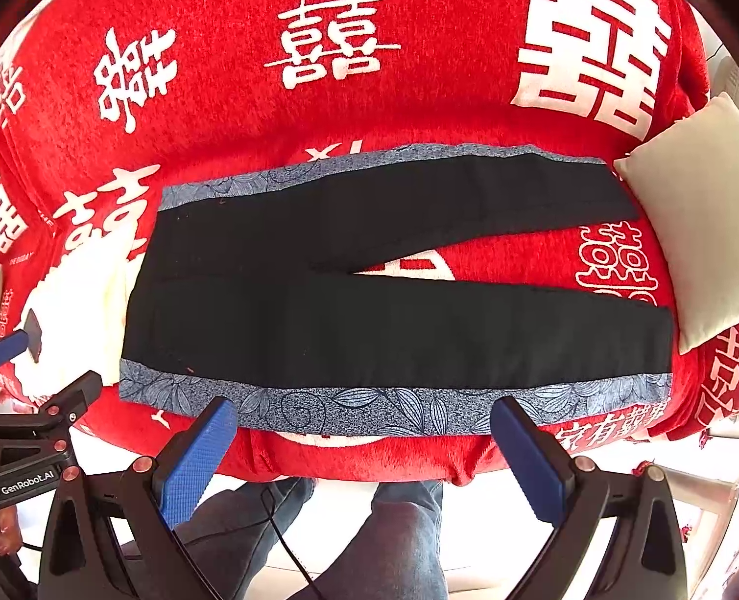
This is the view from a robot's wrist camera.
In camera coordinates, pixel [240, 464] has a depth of 33 centimeters.
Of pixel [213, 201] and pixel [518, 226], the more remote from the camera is pixel [213, 201].
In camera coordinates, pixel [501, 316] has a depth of 30 centimeters.
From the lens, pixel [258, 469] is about 33 centimeters away.
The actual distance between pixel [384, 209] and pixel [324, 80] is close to 21 centimeters.
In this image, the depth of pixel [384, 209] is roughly 37 centimeters.
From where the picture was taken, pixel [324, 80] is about 33 centimeters away.
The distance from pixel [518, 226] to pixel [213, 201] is 44 centimeters.
